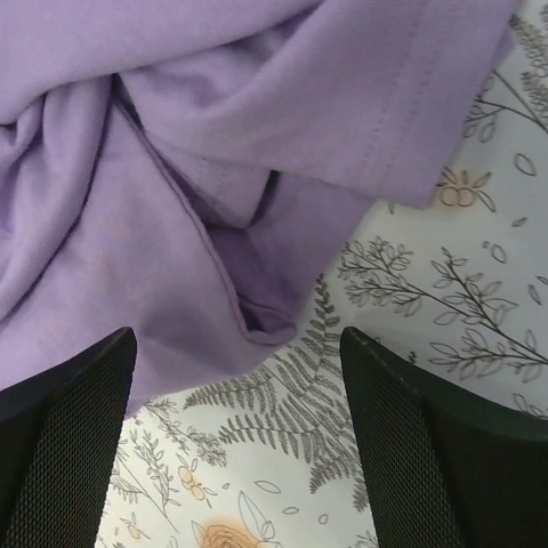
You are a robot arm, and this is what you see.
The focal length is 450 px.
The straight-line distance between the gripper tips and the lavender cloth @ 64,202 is 7.0 cm.
